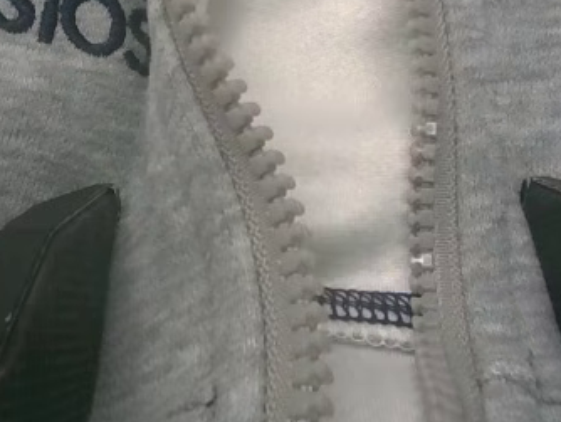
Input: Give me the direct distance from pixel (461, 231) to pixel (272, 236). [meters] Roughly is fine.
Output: 0.03 m.
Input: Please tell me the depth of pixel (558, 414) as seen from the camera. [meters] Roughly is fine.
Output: 0.08 m.
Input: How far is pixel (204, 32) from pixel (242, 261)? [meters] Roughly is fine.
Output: 0.04 m.
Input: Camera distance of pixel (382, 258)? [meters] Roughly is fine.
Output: 0.09 m.
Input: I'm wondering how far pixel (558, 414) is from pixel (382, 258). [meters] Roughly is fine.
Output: 0.03 m.
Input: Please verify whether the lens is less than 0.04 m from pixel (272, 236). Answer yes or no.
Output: No.
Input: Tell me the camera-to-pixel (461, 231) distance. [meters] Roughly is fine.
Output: 0.09 m.
